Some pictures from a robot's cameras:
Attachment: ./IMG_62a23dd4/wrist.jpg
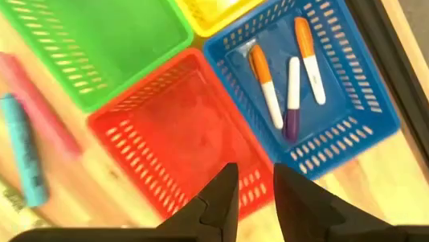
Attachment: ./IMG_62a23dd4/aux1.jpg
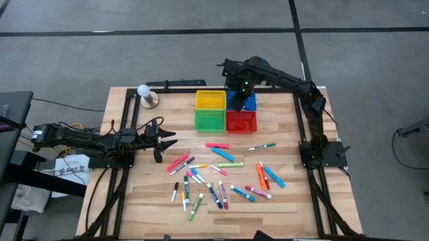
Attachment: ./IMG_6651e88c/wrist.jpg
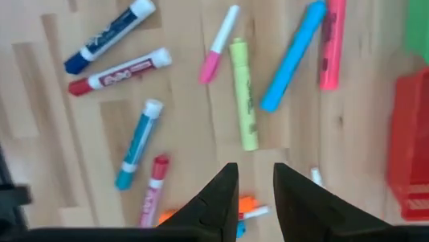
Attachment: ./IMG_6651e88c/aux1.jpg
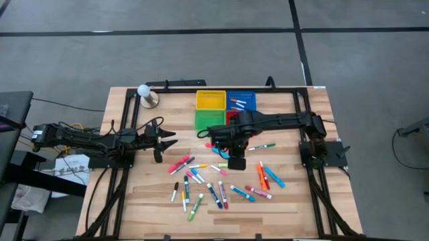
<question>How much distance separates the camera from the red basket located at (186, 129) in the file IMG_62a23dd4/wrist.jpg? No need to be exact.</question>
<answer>It's about 280 mm away.</answer>
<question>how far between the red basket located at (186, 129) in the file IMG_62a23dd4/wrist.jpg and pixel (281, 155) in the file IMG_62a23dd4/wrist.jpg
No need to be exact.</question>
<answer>My estimate is 103 mm.</answer>
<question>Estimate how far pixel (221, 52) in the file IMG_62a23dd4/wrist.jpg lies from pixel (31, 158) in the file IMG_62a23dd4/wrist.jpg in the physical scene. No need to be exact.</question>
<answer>225 mm or so.</answer>
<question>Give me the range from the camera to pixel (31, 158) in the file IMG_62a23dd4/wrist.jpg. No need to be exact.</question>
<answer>280 mm, roughly.</answer>
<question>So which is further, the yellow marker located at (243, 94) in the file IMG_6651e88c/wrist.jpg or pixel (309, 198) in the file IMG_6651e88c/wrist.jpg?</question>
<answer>The yellow marker located at (243, 94) in the file IMG_6651e88c/wrist.jpg is farther.</answer>
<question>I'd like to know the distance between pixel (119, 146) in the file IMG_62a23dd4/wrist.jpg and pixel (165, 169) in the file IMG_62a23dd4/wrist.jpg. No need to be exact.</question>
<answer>Somewhere around 62 mm.</answer>
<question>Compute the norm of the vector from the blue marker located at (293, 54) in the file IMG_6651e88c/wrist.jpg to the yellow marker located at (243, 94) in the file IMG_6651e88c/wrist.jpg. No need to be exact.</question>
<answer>65 mm</answer>
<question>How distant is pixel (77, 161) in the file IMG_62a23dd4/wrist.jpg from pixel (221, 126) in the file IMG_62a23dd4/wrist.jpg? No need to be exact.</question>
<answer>Around 162 mm, point to point.</answer>
